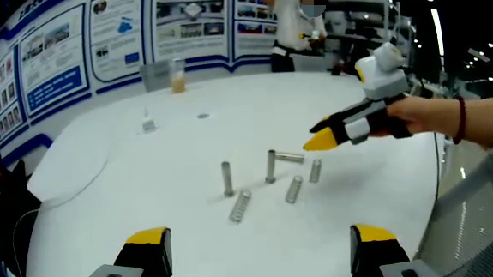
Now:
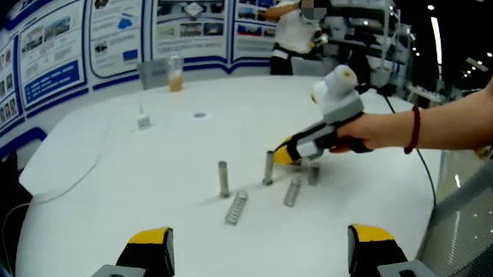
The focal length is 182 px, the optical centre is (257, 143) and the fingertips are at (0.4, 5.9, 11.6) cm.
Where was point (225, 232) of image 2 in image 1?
[229, 231]
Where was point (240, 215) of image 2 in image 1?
[244, 213]
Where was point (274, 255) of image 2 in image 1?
[277, 251]
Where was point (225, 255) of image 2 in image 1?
[230, 252]
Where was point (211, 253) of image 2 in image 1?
[216, 250]
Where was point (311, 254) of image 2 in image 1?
[313, 250]
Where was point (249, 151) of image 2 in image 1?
[252, 150]
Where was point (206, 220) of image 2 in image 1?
[210, 219]
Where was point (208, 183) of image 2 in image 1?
[212, 183]
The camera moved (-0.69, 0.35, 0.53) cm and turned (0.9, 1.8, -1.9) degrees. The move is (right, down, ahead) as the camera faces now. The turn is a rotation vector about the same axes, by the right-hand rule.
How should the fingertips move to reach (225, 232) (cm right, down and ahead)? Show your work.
In image 1: (229, 231)
Lens distortion: small
Without the rotation = (229, 231) rotated by (-0.9, -1.8, 1.9) degrees = (220, 234)
Parallax in x = 220 - 225 = -5 px, too small to triangulate
Depth by eye ≈ 20.2 cm
Right of the camera ≈ -3.9 cm
Down from the camera ≈ 11.0 cm
From the fingertips = (right, down, depth) - fingertips = (-3.9, 11.0, 20.2) - (0.4, 5.9, 11.6) = (-4.3, 5.1, 8.6) cm
Would the fingertips close on that exact spot? no
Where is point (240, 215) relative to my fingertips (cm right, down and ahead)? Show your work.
In image 1: (244, 213)
Lens distortion: small
Without the rotation = (244, 213) rotated by (-0.9, -1.8, 1.9) degrees = (236, 216)
Parallax in x = 236 - 240 = -4 px, too small to triangulate
Depth by eye ≈ 22.9 cm
Right of the camera ≈ -2.2 cm
Down from the camera ≈ 9.7 cm
From the fingertips = (right, down, depth) - fingertips = (-2.2, 9.7, 22.9) - (0.4, 5.9, 11.6) = (-2.6, 3.8, 11.3) cm
Would the fingertips close on that exact spot? no
